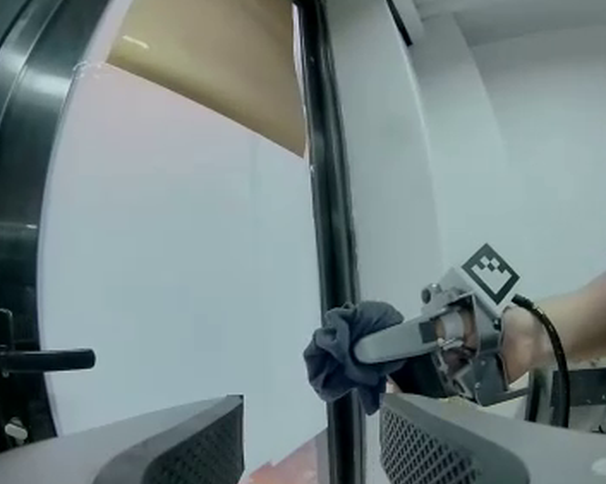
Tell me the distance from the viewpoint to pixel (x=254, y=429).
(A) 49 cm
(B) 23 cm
(A)
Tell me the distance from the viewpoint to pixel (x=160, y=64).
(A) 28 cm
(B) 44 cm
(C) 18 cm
(B)
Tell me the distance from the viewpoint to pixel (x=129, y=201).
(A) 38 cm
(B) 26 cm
(A)
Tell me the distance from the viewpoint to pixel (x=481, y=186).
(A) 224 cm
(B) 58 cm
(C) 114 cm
(C)
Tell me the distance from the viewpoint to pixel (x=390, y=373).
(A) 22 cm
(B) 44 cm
(A)
